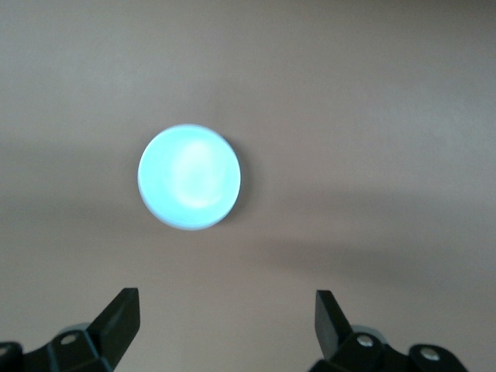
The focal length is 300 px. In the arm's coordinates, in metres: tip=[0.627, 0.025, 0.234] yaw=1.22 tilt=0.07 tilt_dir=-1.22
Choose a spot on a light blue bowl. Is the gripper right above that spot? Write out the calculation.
Light blue bowl: at (188, 170)
Where the gripper would land: (249, 204)
Gap right in the image ≈ -0.076 m
Gap up in the image ≈ 0.047 m
Image right, in the arm's axes = (cos(yaw), sin(yaw)) = (cos(1.22), sin(1.22)) = (0.344, 0.939)
Image up, in the arm's axes = (-sin(yaw), cos(yaw)) = (-0.939, 0.344)
Move = gap right · image right + gap up · image up = -0.076 · (0.344, 0.939) + 0.047 · (-0.939, 0.344) = (-0.070, -0.055) m
New position = tip + move = (0.627, 0.025) + (-0.070, -0.055) = (0.557, -0.030) m
Distance to move = √((-0.070)² + (-0.055)²) = 0.089 m
Lined up (within 0.02 m)? 0.089 ≥ 0.02, so no
